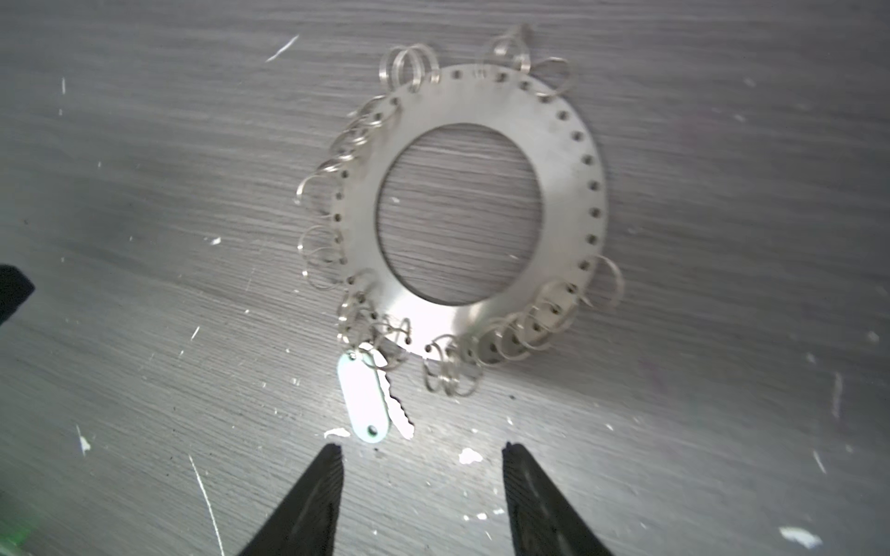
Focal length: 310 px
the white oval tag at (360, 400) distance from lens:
174 millimetres
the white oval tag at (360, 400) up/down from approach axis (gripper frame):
down: 46 millimetres
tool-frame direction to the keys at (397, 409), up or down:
down
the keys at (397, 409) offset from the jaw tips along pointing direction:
60 millimetres
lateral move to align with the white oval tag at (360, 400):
left: 34 millimetres
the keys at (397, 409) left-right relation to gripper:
left
